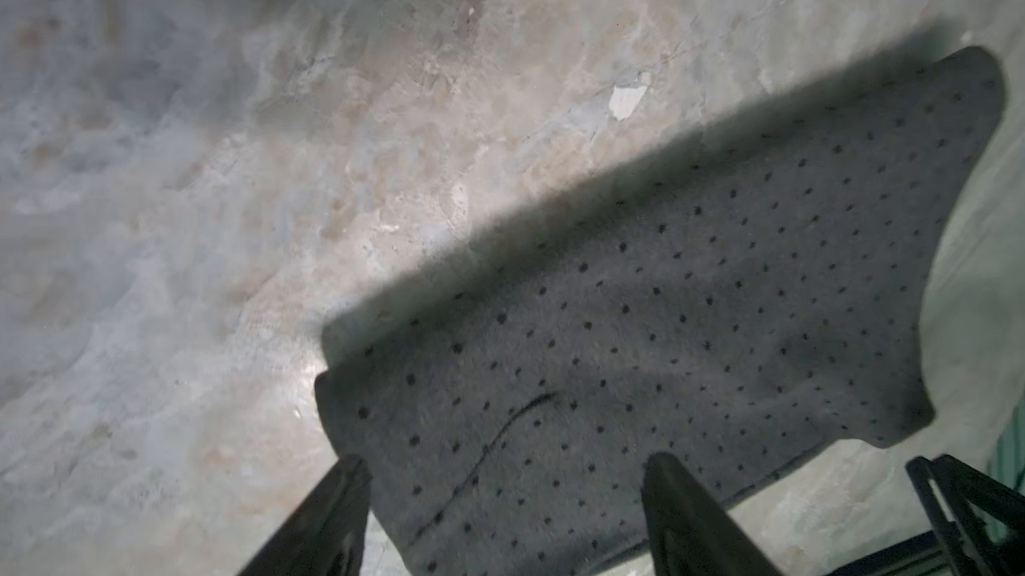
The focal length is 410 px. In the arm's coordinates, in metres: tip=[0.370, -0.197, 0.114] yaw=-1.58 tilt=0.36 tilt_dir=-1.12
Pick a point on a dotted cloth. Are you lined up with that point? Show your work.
Dotted cloth: at (709, 334)
Going straight down, the gripper lands at: (434, 279)
Gap right in the image: about 0.146 m
Gap up in the image: about -0.044 m
Image right, in the arm's axes = (cos(yaw), sin(yaw)) = (cos(-1.58), sin(-1.58)) = (-0.009, -1.000)
Image up, in the arm's axes = (-sin(yaw), cos(yaw)) = (1.000, -0.009)
Move = gap right * image right + gap up * image up = 0.146 * (-0.009, -1.000) + (-0.044) * (1.000, -0.009) = (-0.045, -0.146) m
Target = tip + move = (0.370, -0.197) + (-0.045, -0.146) = (0.325, -0.343) m
Distance to move = sqrt((-0.045)^2 + (-0.146)^2) = 0.153 m
Lined up (within 0.02 m)? 0.153 >= 0.02, so no
